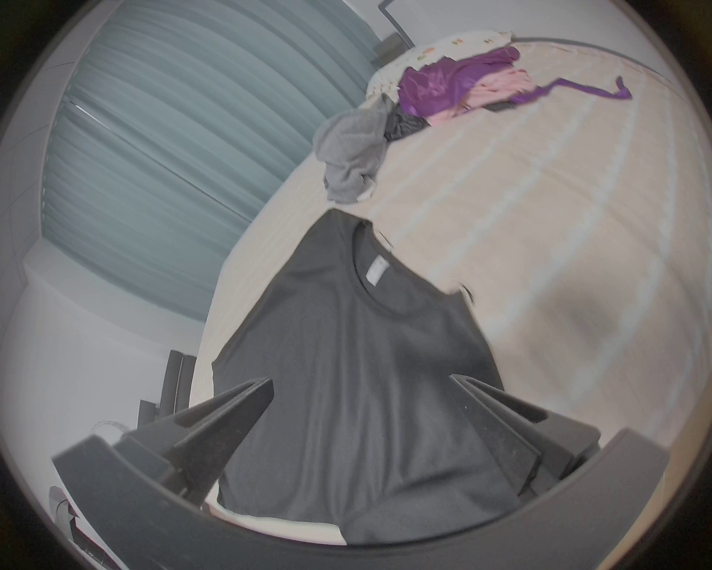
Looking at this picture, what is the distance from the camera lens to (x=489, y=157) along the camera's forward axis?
18.7 centimetres

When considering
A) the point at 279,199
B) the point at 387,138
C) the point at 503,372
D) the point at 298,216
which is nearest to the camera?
the point at 503,372

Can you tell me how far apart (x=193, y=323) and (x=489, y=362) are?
9.649 ft

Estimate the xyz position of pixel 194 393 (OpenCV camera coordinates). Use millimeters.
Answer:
(-701, 473, 609)

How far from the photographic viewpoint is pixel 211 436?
0.04 m

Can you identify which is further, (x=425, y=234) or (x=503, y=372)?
(x=425, y=234)

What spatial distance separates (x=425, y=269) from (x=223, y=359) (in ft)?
1.85

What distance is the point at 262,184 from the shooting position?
1.27 meters

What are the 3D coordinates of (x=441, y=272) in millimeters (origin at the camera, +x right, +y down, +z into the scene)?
(84, -12, 178)

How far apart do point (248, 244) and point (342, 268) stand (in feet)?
2.80

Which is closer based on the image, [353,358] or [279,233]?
[353,358]

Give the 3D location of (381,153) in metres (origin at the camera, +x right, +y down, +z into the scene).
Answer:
(0.054, -0.281, 0.357)

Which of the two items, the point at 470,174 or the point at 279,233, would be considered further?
the point at 279,233

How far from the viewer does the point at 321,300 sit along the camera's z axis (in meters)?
0.27

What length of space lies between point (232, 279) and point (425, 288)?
89.3 cm

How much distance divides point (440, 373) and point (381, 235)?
0.19m

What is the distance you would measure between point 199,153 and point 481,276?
5.717 feet

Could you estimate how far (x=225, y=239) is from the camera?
4.765ft

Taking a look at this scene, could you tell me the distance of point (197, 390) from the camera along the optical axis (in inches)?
23.40

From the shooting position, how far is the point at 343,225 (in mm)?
302

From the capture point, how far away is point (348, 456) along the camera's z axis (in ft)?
0.49

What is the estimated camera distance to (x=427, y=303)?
17.1 cm

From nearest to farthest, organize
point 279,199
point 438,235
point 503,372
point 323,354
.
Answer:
point 503,372
point 438,235
point 323,354
point 279,199
